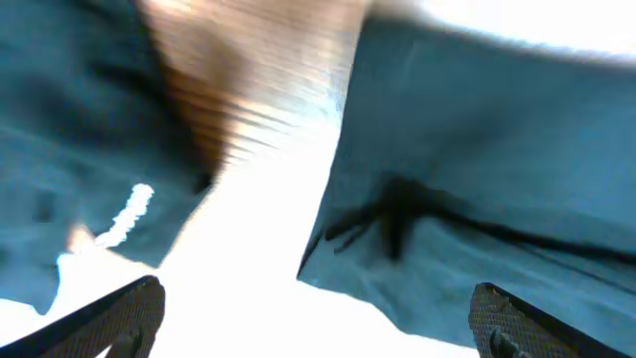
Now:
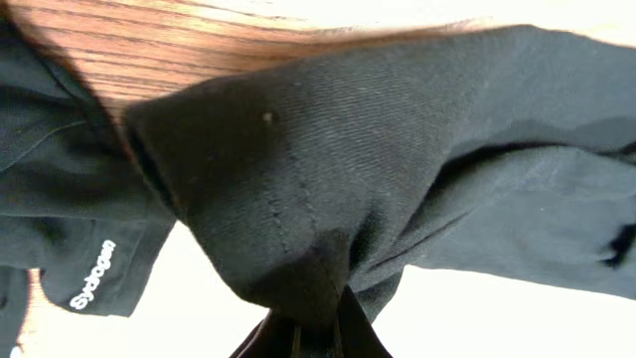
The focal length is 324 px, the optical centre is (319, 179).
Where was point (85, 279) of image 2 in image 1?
[115, 219]
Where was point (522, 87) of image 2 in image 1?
out of view
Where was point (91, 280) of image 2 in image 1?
[120, 222]
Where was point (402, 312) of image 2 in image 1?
out of view
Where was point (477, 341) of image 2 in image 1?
out of view
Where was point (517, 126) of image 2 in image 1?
out of view
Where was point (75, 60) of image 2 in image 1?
out of view
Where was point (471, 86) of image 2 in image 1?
out of view
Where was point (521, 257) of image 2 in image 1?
out of view
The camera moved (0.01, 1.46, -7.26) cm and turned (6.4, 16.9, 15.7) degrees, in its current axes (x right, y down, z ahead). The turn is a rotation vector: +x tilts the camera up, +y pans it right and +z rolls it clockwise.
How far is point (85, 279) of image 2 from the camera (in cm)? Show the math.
In image 1: (115, 219)
Lens distortion: small
Without the rotation = (115, 219) rotated by (-6.4, -16.9, -15.7) degrees = (-32, 361)
Disparity in x = -32 - 85 = -117 px
Pixels from centre = -32 - 319 = -351 px
Depth = (focal length * move right - pixels from centre * move ahead) / disparity = (324 * 0.01 - (-351) * (-7.26)) / (-117) = (3.24 - 2548.26) / (-117) = -2545.02 / (-117) = 21.8 cm
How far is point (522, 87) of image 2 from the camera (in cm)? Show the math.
In image 1: out of view, so can't triangulate
Estimated depth ≈ 20.9 cm
